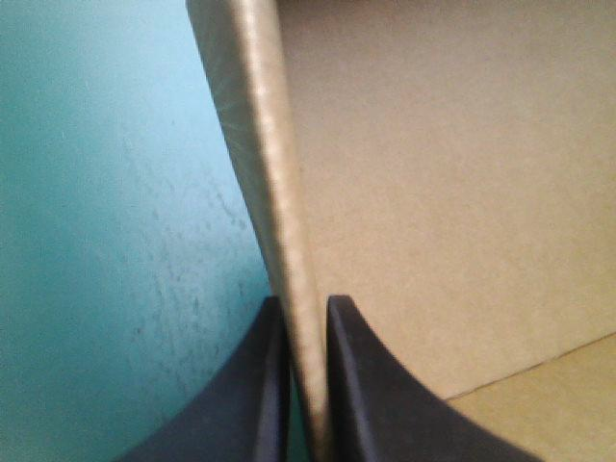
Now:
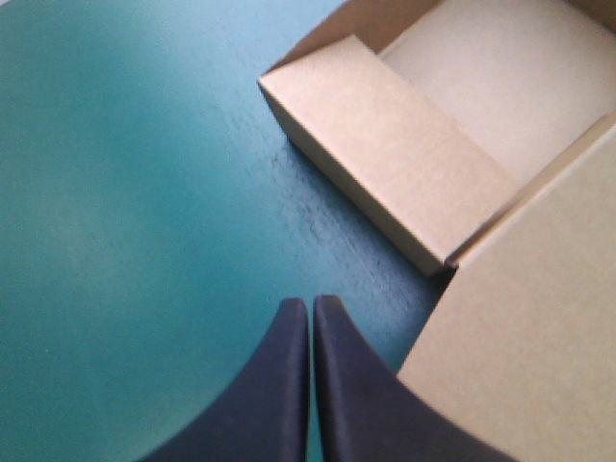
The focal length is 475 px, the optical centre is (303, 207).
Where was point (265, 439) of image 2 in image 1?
on the gripper
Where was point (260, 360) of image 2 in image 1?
on the gripper
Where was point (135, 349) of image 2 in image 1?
out of view
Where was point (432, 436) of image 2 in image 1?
on the gripper
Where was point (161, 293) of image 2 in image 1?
out of view
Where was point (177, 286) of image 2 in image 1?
out of view
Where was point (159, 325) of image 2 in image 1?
out of view
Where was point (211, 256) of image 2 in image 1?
out of view
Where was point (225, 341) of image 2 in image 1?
out of view
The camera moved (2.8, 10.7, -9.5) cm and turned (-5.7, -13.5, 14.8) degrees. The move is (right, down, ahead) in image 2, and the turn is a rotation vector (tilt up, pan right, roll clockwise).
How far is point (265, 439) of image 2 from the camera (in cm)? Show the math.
Match in image 1: it moves with the camera, so can't triangulate
Estimated depth ≈ 6.3 cm
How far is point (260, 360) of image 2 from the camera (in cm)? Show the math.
Match in image 1: it moves with the camera, so can't triangulate
Estimated depth ≈ 8.8 cm
